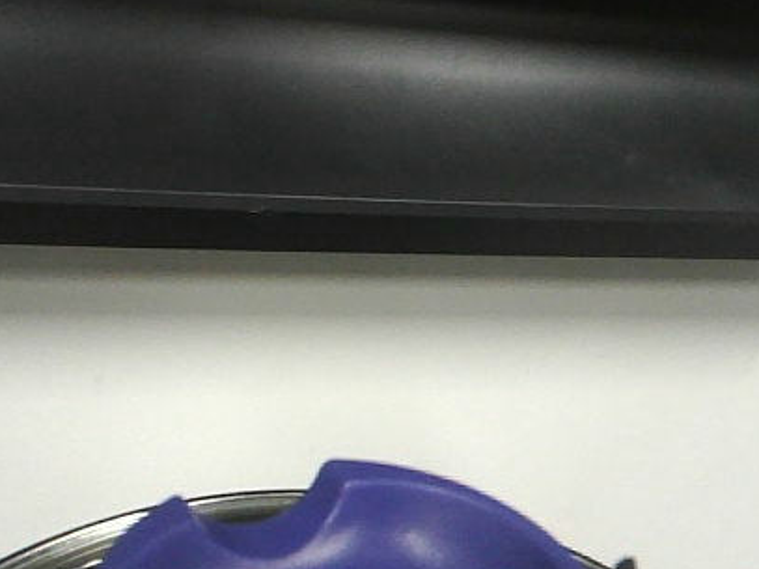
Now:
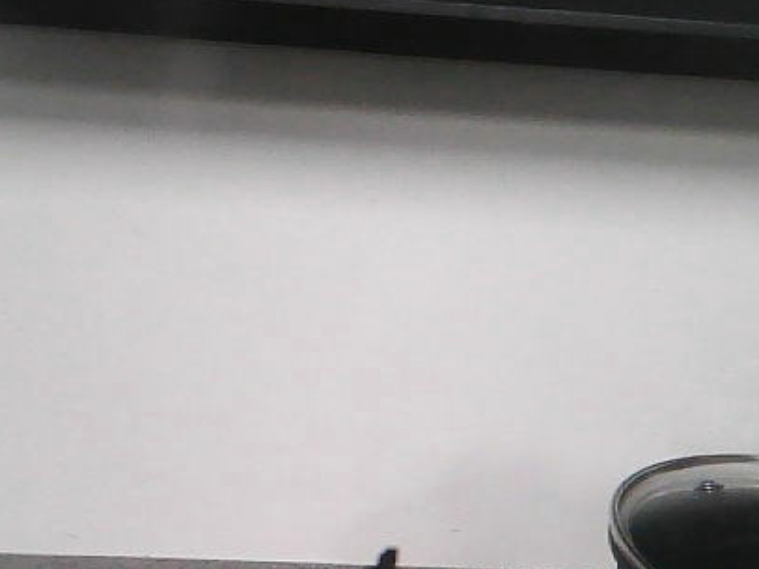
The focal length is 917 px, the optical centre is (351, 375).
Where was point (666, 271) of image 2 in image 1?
[453, 438]
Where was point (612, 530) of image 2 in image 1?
out of view
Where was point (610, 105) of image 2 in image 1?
[380, 265]
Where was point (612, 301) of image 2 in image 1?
hidden
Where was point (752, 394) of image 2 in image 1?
hidden
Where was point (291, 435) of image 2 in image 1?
out of view
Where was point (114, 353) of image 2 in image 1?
out of view
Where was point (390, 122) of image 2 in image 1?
[121, 294]
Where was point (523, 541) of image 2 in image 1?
out of view
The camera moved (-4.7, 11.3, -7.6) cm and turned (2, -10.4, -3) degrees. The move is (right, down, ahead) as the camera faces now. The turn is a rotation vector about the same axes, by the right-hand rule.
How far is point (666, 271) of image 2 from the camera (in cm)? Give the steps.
Match in image 1: (453, 438)
Lens distortion: small
Without the rotation = (453, 438) rotated by (-2, 10.4, 3) degrees = (623, 483)
Disparity in y = 483 − 271 = 212 px
Pixels from centre = 483 − 375 = 108 px
Depth = (focal length × move down − pixels from centre × move ahead) ÷ disparity = (917 × 11.3 − 108 × (-7.6)) ÷ 212 = (10362.1 − (-820.8)) ÷ 212 = 11182.9 ÷ 212 = 52.7 cm
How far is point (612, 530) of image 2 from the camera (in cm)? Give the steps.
Match in image 1: out of view, so can't triangulate
Depth by eye ≈ 31.2 cm
